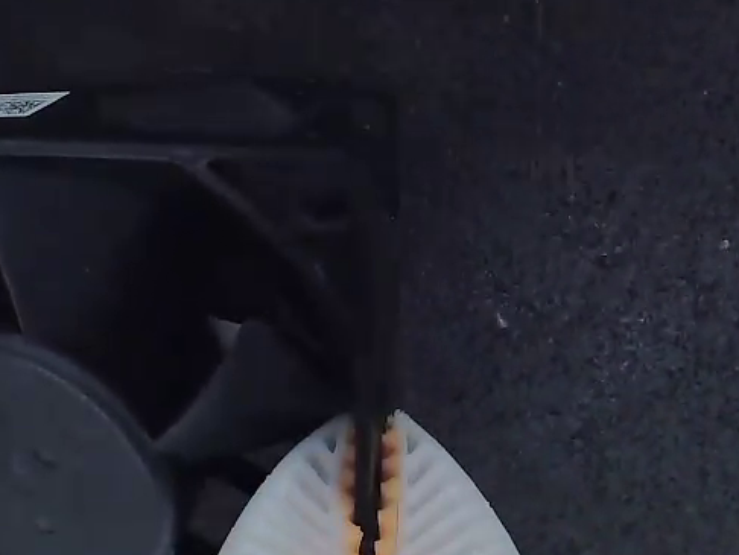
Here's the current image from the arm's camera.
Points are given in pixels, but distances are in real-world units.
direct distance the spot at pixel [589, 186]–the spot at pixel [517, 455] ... 5.6 centimetres
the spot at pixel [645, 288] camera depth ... 13.8 centimetres
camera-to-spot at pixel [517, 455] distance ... 15.7 centimetres
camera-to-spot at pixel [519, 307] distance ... 14.3 centimetres
